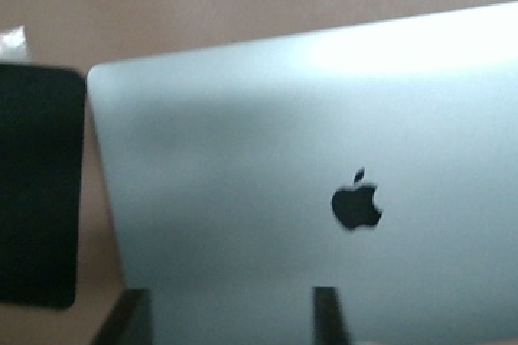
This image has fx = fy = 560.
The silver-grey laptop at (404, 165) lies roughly 0.205m from the fingertips.
